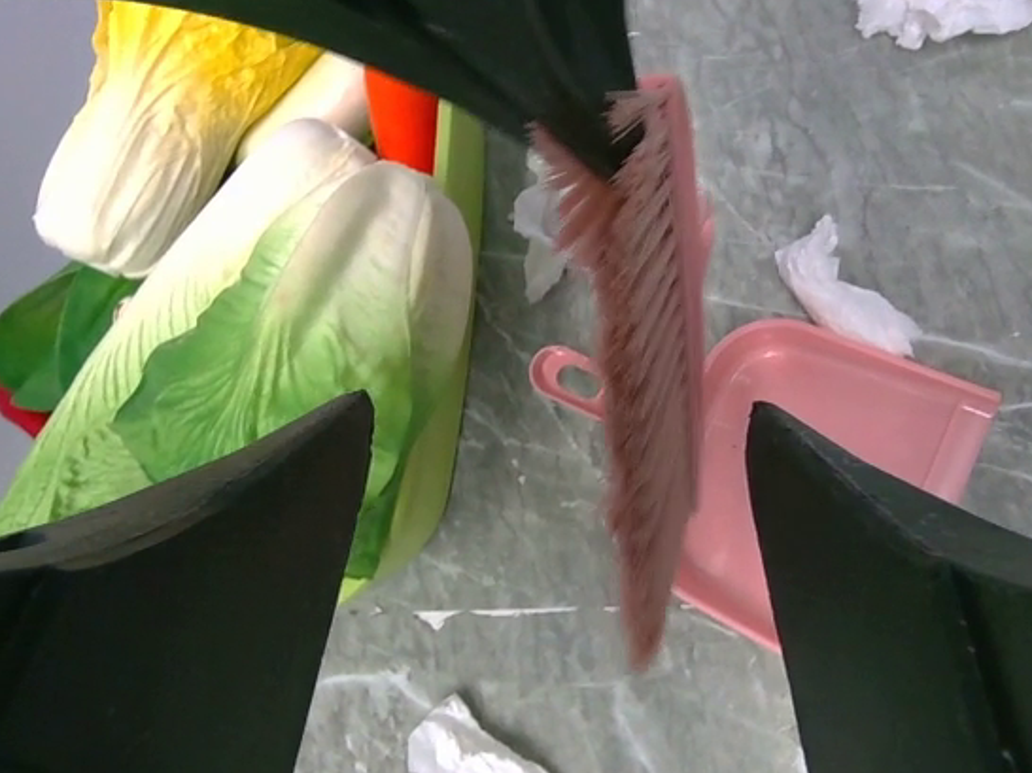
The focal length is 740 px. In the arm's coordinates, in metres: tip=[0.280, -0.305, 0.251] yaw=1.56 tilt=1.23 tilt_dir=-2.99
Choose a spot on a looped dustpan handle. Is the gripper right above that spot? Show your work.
Looped dustpan handle: pixel (567, 377)
Going straight down, the gripper lands at: (780, 511)
Error right in the image ≈ -0.103 m
Error up in the image ≈ 0.071 m
Image right, in the arm's axes = (cos(yaw), sin(yaw)) = (cos(1.56), sin(1.56)) = (0.011, 1.000)
Image up, in the arm's axes = (-sin(yaw), cos(yaw)) = (-1.000, 0.011)
Move = error right * image right + error up * image up = -0.103 * (0.011, 1.000) + 0.071 * (-1.000, 0.011) = (-0.072, -0.102) m
Target = tip + move = (0.280, -0.305) + (-0.072, -0.102) = (0.208, -0.407) m
Distance to move = sqrt((-0.072)^2 + (-0.102)^2) = 0.125 m
Lined up (within 0.02 m)? 0.125 >= 0.02, so no
